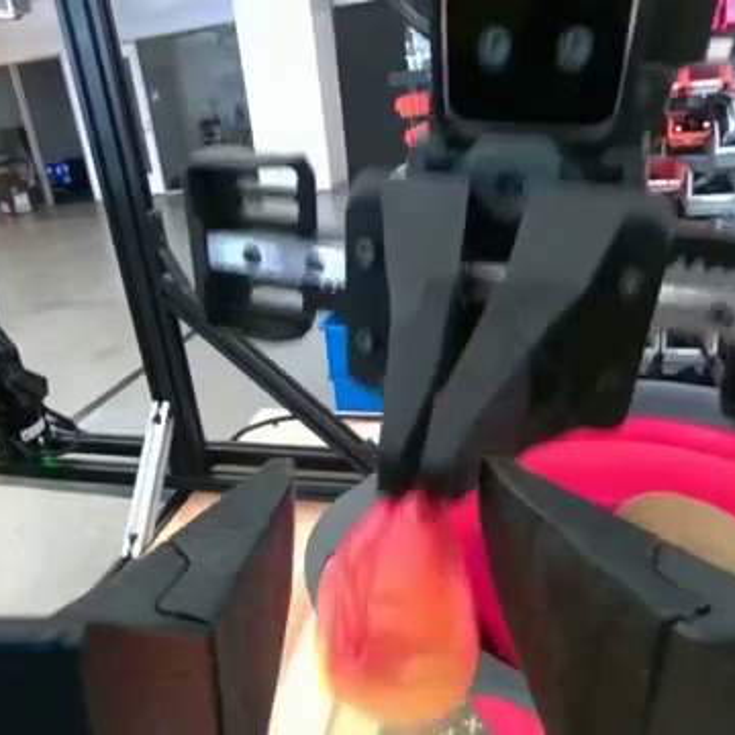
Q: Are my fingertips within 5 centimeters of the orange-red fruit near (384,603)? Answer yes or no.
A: yes
